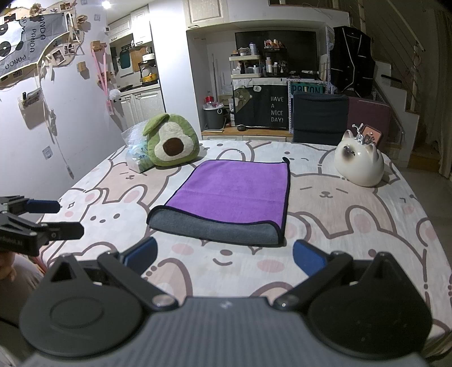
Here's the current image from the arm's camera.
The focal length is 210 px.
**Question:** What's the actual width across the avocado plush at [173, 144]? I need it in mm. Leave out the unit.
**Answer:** 168

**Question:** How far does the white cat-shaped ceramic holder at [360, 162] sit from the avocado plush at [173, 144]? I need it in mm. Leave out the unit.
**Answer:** 568

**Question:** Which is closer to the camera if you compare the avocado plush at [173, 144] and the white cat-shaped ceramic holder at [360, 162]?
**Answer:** white cat-shaped ceramic holder

